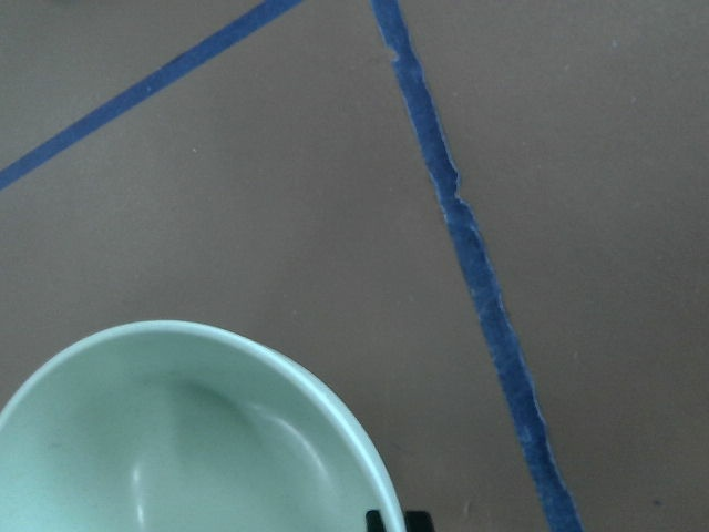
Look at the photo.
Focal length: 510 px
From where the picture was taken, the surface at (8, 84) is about 27.6 cm away.
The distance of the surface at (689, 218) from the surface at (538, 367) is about 6.2 cm.
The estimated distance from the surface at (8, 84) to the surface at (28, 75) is 1.7 cm.
